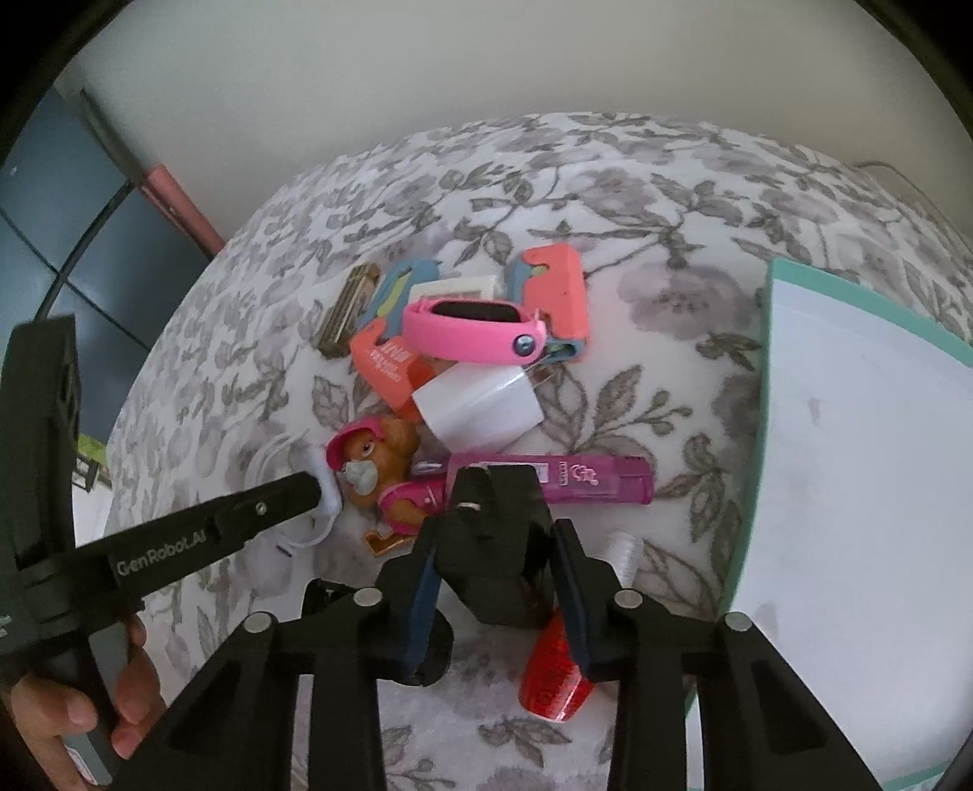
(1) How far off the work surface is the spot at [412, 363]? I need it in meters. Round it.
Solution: Roughly 0.02 m
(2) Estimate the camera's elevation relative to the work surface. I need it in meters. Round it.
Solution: Roughly 0.15 m
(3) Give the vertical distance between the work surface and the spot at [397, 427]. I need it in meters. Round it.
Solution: Roughly 0.03 m
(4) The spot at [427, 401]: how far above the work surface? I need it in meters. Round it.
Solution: Roughly 0.04 m
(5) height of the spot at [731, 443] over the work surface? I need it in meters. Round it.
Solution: Roughly 0.00 m
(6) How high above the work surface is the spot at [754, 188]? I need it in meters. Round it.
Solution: Roughly 0.00 m
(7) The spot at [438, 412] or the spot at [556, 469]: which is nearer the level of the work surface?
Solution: The spot at [556, 469]
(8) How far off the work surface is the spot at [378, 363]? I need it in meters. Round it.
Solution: Roughly 0.02 m
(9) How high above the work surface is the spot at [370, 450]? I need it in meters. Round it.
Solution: Roughly 0.03 m
